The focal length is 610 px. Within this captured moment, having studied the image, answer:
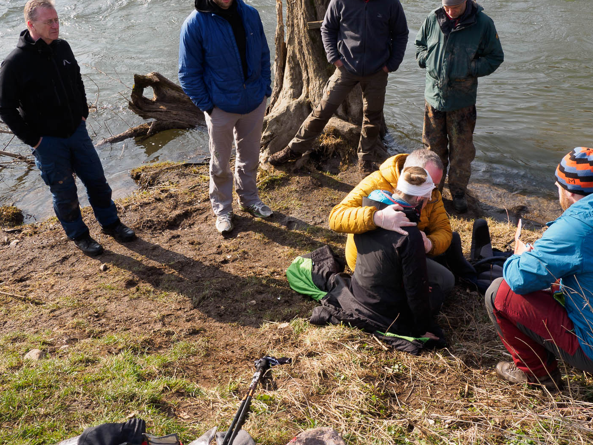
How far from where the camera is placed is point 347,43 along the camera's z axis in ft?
19.3

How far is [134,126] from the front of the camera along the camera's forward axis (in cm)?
914

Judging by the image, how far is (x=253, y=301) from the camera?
4921 mm

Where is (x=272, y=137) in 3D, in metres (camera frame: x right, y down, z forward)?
(-0.27, -1.00, 7.14)

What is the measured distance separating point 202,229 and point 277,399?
2.67m

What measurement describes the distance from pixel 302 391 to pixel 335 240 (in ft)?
7.13

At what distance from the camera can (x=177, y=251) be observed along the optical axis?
225 inches

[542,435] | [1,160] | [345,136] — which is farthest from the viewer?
[1,160]

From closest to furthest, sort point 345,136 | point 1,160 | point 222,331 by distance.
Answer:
1. point 222,331
2. point 345,136
3. point 1,160

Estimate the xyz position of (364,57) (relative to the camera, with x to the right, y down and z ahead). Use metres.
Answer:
(0.66, -1.61, 5.87)

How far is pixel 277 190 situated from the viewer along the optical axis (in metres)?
6.57

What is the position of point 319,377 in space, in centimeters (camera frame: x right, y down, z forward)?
(15, 96, 384)

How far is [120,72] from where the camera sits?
10383 mm

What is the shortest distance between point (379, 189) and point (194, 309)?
175 cm

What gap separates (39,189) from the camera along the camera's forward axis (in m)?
7.77

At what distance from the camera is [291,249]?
557 centimetres

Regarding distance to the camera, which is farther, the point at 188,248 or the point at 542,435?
the point at 188,248

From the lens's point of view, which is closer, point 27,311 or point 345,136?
point 27,311

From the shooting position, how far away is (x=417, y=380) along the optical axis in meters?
3.82

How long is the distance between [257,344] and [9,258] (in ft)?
9.56

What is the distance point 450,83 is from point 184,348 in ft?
10.9

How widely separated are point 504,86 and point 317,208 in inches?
194

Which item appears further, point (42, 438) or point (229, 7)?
point (229, 7)
